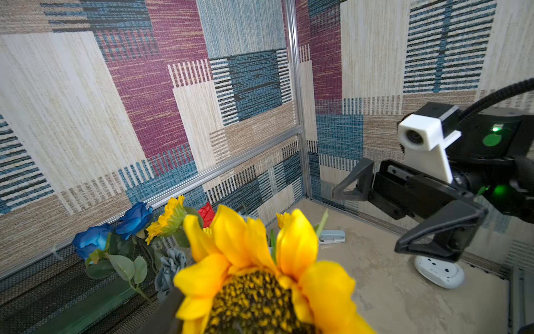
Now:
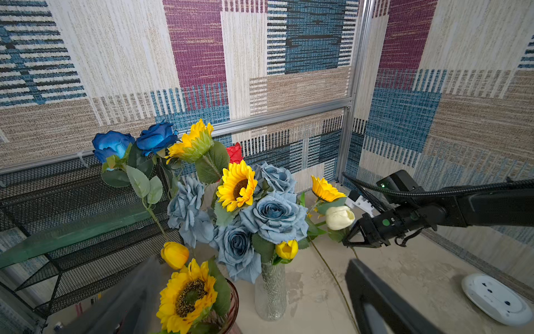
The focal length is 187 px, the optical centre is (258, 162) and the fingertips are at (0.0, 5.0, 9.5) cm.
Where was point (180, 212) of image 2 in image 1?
[167, 285]
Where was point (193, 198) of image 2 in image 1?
[177, 269]
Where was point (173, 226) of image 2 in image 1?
[163, 300]
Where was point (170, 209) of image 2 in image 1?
[157, 284]
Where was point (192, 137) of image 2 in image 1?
[167, 216]
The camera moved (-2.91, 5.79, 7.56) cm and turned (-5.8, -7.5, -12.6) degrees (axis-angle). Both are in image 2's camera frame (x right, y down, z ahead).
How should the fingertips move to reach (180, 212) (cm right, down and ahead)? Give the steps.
In image 1: (167, 285)
Lens distortion: small, but non-square pixels can throw off triangulation
Estimated depth ≈ 27.5 cm
Right of the camera ≈ -11.5 cm
Down from the camera ≈ 6.9 cm
Offset = (right, down, depth) - fingertips = (-11.5, 6.9, 27.5) - (0.0, 5.0, 9.5) = (-11.5, 1.9, 18.0) cm
Between the fingers? no
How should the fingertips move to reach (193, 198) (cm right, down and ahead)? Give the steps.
In image 1: (177, 269)
Lens distortion: small, but non-square pixels can throw off triangulation
Estimated depth ≈ 26.8 cm
Right of the camera ≈ -9.3 cm
Down from the camera ≈ 4.9 cm
Offset = (right, down, depth) - fingertips = (-9.3, 4.9, 26.8) - (0.0, 5.0, 9.5) = (-9.3, -0.1, 17.3) cm
Between the fingers? no
